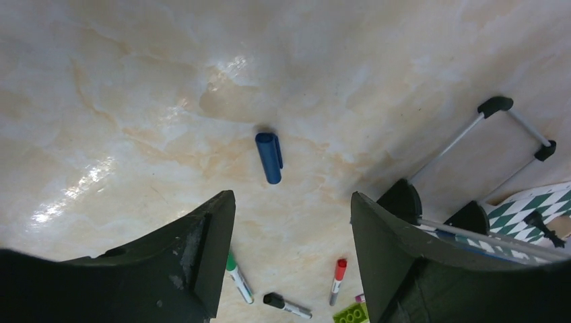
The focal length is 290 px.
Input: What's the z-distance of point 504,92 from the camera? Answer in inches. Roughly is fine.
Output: Looks like 9 in.
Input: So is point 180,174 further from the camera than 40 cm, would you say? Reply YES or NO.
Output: NO.
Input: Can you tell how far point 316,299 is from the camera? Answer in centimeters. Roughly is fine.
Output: 43 cm, roughly.
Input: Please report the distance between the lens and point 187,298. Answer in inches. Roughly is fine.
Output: 3 in or so.
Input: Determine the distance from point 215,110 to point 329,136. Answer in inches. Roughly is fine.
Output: My estimate is 3 in.
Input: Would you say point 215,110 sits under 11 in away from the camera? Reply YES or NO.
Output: YES.
